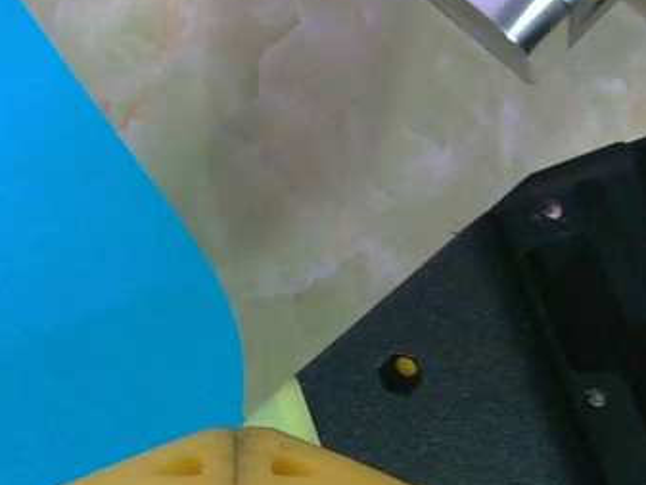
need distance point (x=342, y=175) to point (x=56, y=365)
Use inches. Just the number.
3.3
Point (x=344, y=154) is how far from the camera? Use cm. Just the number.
19.3
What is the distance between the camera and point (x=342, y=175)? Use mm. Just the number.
191
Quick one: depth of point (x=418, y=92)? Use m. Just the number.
0.210
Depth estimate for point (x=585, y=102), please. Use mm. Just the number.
243
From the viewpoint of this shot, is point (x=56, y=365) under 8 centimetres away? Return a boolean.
False
